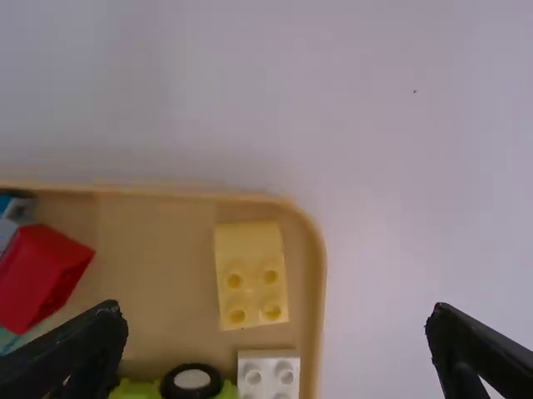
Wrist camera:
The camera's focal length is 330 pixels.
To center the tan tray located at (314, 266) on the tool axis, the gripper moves 0.021 meters right and 0.034 meters down.
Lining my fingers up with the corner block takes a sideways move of 0.011 meters left.
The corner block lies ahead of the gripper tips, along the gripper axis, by 0.051 meters.
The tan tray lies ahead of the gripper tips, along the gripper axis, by 0.070 meters.
